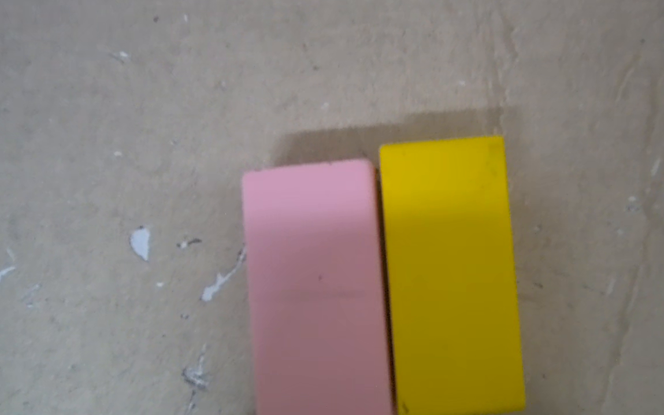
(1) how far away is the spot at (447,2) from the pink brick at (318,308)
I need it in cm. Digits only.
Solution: 8.2
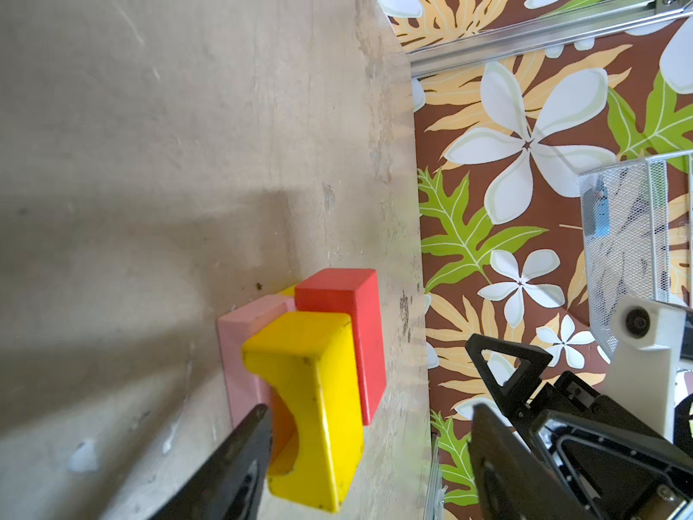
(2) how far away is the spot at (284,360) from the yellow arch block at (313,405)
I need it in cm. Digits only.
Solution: 1.6
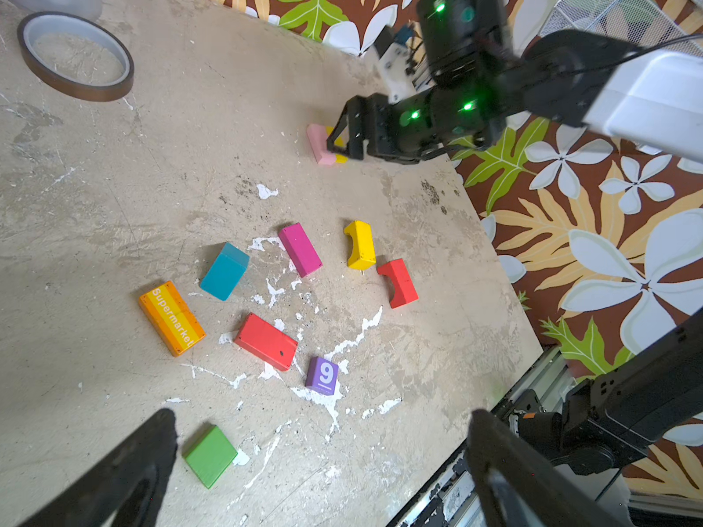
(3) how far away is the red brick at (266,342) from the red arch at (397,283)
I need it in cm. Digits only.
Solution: 20.8
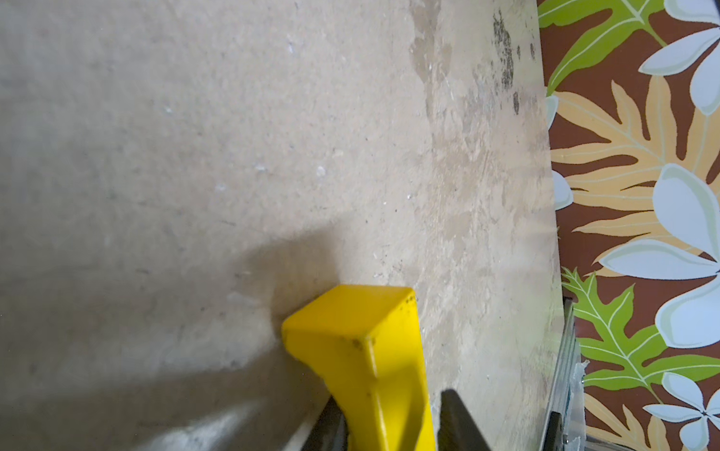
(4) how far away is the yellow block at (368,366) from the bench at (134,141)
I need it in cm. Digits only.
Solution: 6.7
